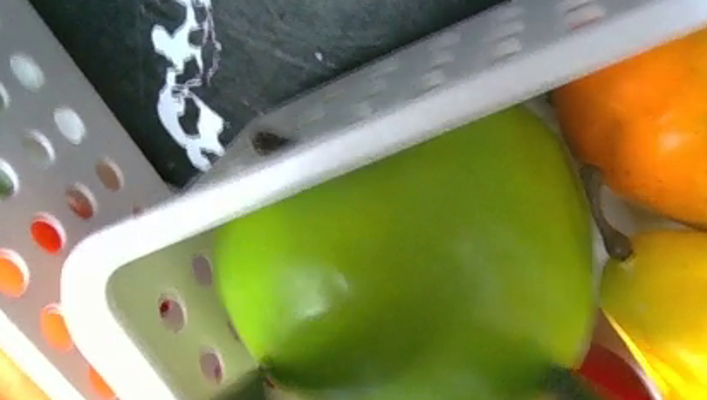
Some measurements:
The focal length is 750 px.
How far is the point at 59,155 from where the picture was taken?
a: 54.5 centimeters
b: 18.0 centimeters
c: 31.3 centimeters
b
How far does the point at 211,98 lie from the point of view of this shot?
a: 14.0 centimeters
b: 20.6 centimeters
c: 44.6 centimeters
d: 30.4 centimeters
b
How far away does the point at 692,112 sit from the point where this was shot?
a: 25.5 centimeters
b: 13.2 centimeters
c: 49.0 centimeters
b
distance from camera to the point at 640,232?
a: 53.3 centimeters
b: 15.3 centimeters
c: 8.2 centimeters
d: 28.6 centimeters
b
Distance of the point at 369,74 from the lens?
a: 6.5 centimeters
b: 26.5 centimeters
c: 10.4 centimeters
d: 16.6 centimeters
d
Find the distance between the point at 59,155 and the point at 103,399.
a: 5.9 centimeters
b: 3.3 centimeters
a
